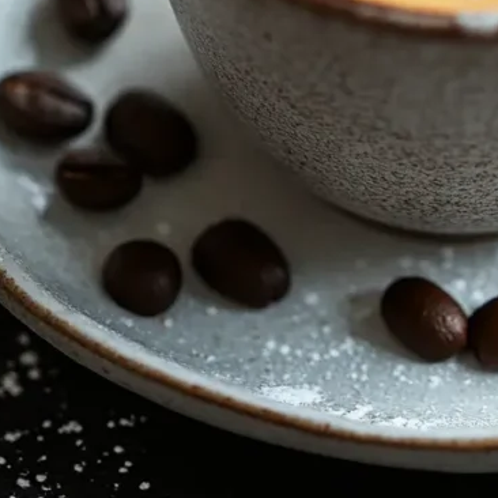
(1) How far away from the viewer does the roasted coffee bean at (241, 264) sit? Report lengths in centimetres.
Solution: 31 cm
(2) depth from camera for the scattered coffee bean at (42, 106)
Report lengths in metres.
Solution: 0.32 m
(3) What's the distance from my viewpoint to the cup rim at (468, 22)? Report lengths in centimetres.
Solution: 27 cm
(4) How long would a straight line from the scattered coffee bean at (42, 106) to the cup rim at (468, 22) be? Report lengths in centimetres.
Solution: 7 cm
